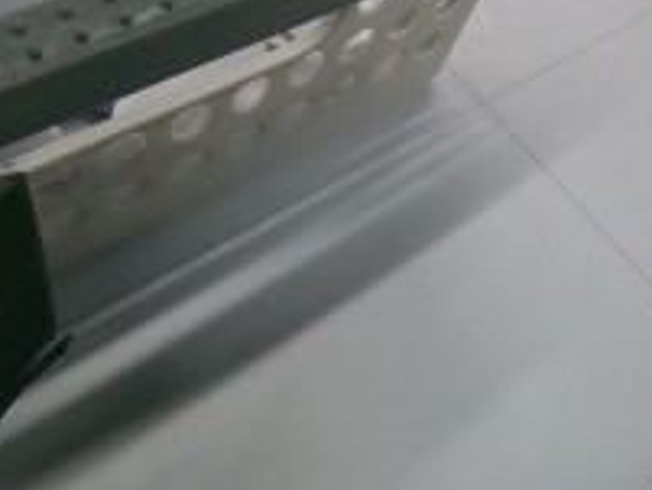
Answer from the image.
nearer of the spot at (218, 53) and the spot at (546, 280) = spot at (218, 53)
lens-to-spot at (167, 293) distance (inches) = 6.5
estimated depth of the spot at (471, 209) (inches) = 7.5
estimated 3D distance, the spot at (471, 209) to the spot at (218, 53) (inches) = 4.1
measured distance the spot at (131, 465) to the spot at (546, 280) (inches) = 4.4
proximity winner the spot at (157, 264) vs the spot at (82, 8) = spot at (82, 8)
